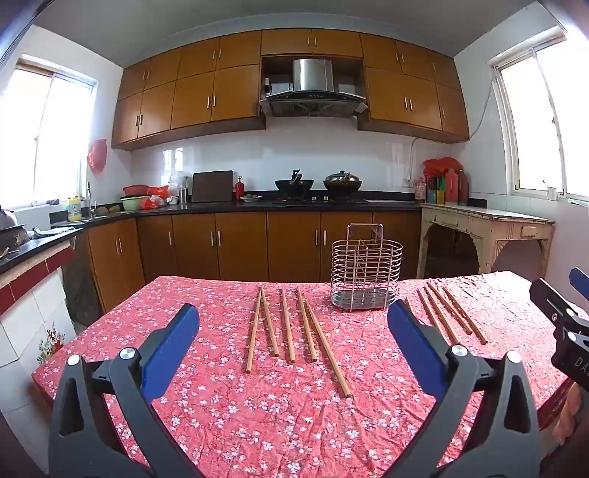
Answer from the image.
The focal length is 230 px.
How far back from the lens is the cream side table seen at (x=485, y=224)? Use metres. Return JSON. -> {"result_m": 0.79}
What's the distance from my viewpoint to the red floral tablecloth seen at (x=221, y=412)? Use metres. Return JSON. -> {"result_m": 0.19}
Range to the dark kitchen counter seen at (x=257, y=207)? Use metres. Return JSON. -> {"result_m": 1.55}
Range to the surface at (x=139, y=186)? Use metres. Return JSON. -> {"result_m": 1.79}
